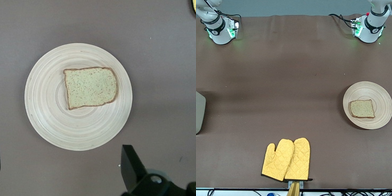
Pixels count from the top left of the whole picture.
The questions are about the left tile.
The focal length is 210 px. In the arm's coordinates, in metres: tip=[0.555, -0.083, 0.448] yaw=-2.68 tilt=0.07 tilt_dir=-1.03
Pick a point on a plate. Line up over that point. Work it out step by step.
Plate: at (56, 124)
Where the gripper would land: (71, 99)
Error right in the image ≈ -0.046 m
Error up in the image ≈ -0.077 m
Image right, in the arm's axes = (cos(yaw), sin(yaw)) = (cos(-2.68), sin(-2.68)) = (-0.895, -0.445)
Image up, in the arm's axes = (-sin(yaw), cos(yaw)) = (0.445, -0.895)
Move = error right * image right + error up * image up = -0.046 * (-0.895, -0.445) + (-0.077) * (0.445, -0.895) = (0.007, 0.089) m
New position = tip + move = (0.555, -0.083) + (0.007, 0.089) = (0.562, 0.006) m
Length of the move = sqrt(0.007^2 + 0.089^2) = 0.089 m
Lined up before the move (within 0.02 m)? 0.089 >= 0.02, so no
